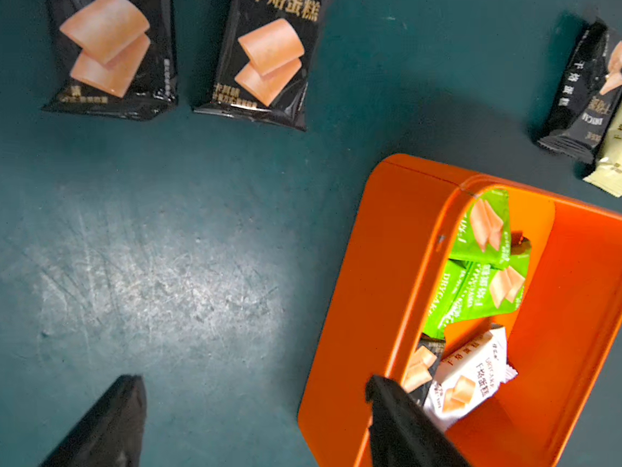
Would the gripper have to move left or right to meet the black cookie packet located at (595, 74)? Right
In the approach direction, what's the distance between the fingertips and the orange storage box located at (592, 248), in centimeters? 14.4 centimeters
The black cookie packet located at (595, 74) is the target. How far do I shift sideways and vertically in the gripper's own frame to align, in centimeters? 21.4 centimeters right; 4.8 centimeters up
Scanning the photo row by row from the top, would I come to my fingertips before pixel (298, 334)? No
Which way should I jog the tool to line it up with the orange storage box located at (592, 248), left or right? Right
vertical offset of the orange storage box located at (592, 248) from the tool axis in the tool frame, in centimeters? 5.4 centimeters down
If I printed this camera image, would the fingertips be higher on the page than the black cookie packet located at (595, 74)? No
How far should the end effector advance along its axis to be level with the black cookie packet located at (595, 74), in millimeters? 174 millimeters
